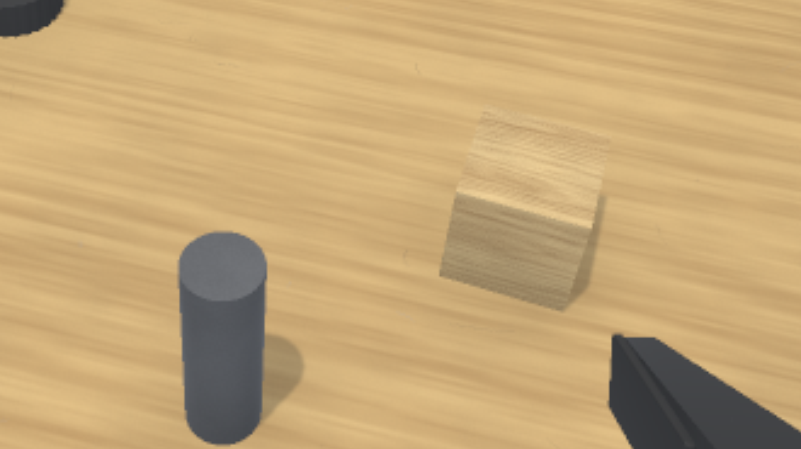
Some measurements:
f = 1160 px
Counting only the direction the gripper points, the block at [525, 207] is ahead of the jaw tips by 20.2 cm.
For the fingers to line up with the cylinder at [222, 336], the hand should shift 2.1 cm to the left.
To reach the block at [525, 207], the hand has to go right.
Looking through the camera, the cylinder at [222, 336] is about 32.2 cm away.
